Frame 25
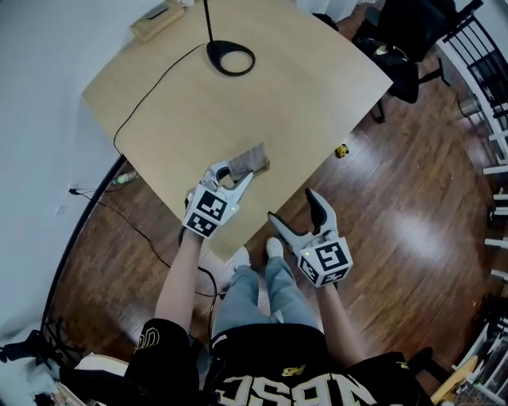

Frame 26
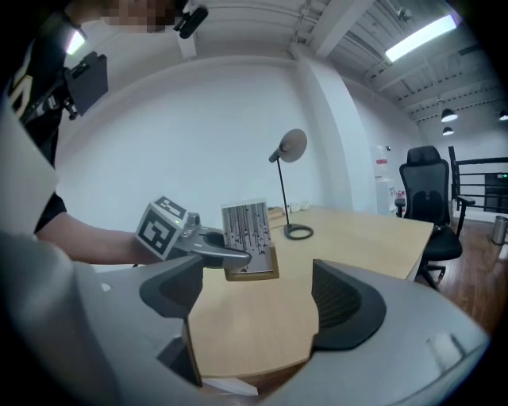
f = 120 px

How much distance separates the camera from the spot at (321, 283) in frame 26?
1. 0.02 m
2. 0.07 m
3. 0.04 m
2.

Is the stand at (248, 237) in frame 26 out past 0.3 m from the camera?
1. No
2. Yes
1.

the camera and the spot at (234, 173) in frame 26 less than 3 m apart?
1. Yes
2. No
1.

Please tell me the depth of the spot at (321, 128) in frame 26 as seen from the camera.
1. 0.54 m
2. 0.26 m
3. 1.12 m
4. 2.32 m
3.

